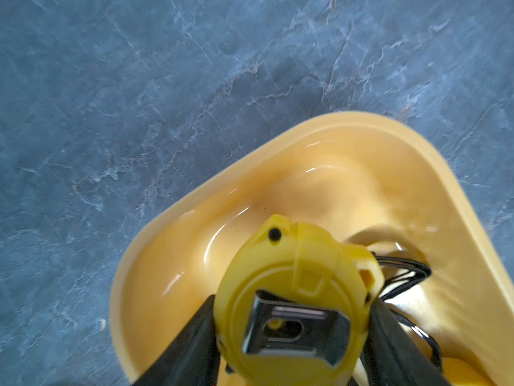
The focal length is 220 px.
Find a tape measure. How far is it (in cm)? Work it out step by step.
Position in the image: (292, 260)
Edge pixels: (219, 285), (368, 331)
Span in pixels = √((368 − 219)² + (331 − 285)²) = 156 px
Physical span ≈ 5.6 cm
Depth = focal length × physical span / span in pixels = 220 × 5.6 / 156 = 7.9 cm
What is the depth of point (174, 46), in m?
0.151
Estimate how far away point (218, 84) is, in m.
0.152
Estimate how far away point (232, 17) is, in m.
0.149
